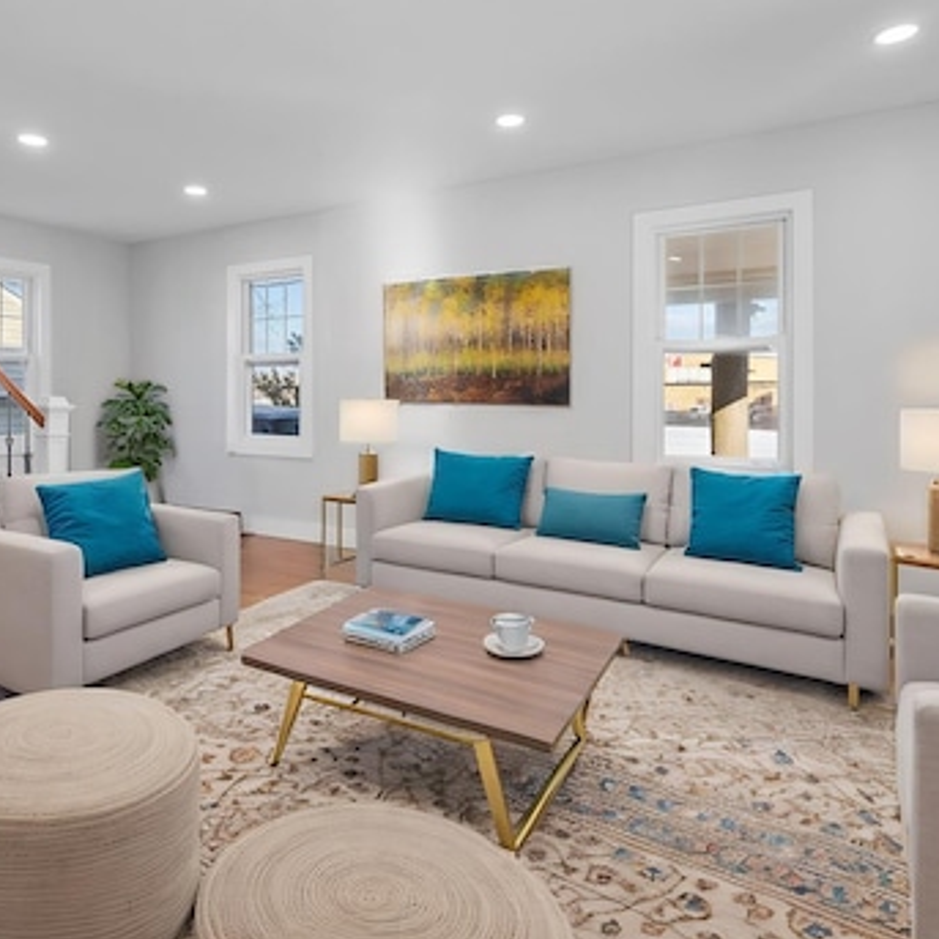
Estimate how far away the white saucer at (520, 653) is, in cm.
234.6
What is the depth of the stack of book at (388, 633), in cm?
245.5
